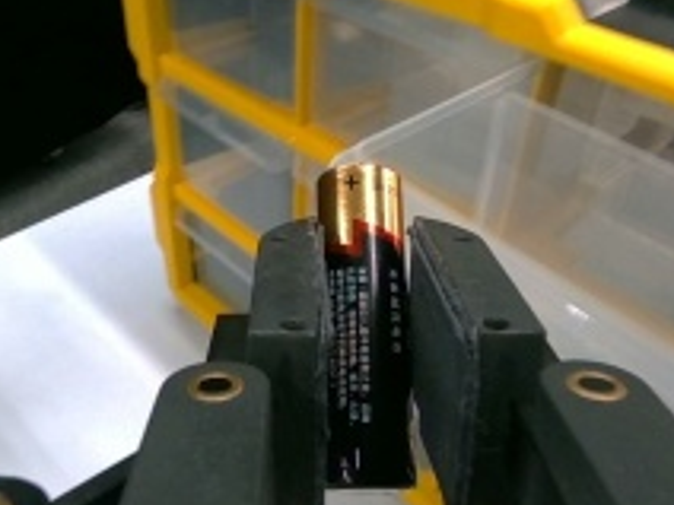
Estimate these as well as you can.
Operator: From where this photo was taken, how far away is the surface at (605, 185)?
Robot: Somewhere near 21cm.
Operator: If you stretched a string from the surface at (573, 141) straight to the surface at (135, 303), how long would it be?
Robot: Around 42cm, point to point.
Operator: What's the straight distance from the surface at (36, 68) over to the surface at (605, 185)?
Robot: Approximately 155cm.
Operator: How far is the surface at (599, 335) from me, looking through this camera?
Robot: I'd say 24cm.
